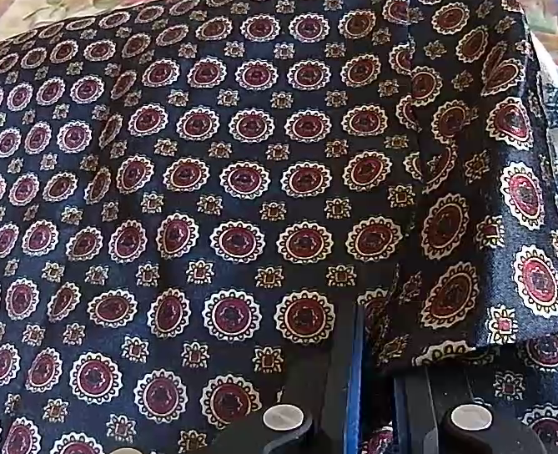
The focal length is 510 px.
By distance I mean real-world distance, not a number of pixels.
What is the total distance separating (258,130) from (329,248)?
0.054 m

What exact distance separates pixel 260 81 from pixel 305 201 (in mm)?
57

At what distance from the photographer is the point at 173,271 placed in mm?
166

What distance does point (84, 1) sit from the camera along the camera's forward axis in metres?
1.000

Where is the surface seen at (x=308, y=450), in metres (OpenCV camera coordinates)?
(0.003, 0.035, 0.077)

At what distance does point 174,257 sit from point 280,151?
0.050 metres

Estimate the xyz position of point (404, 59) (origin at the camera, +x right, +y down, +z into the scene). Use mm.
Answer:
(44, -60, 177)

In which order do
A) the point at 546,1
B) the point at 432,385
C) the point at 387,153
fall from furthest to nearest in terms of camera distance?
the point at 546,1
the point at 387,153
the point at 432,385

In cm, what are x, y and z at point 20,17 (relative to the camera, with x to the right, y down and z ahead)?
(-60.7, -44.7, 101.5)

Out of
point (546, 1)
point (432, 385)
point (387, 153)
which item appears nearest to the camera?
point (432, 385)

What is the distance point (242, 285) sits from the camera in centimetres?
15.8

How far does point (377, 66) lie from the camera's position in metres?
0.181

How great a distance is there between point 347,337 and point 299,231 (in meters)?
0.064

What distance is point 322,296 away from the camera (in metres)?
0.149

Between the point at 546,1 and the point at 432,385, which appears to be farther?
the point at 546,1

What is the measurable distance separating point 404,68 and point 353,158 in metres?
0.040

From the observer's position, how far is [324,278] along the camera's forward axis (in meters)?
0.151

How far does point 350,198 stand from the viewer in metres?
0.161

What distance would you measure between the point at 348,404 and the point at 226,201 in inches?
3.97

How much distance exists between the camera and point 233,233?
16.7 cm

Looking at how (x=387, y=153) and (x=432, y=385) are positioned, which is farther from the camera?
(x=387, y=153)

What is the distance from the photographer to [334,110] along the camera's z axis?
0.179 meters
